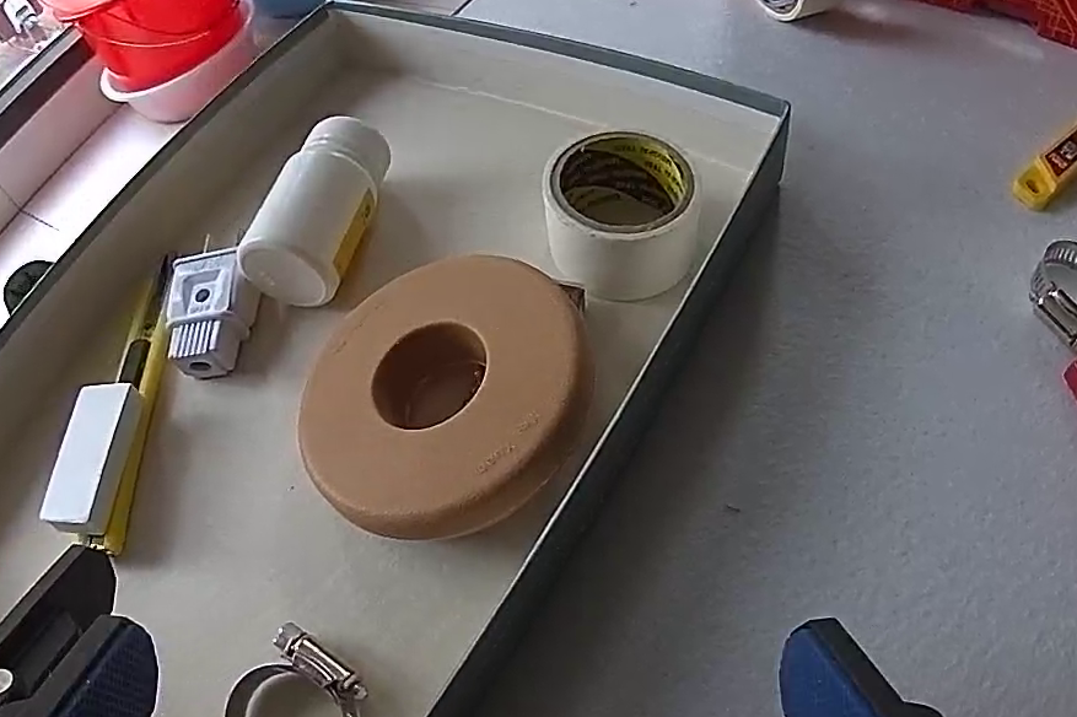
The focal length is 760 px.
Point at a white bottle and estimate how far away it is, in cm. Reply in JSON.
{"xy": [297, 249], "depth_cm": 22.3}
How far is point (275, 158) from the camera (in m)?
0.299
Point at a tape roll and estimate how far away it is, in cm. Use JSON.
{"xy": [618, 194], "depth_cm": 24.2}
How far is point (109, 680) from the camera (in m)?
0.092
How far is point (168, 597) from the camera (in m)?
0.211
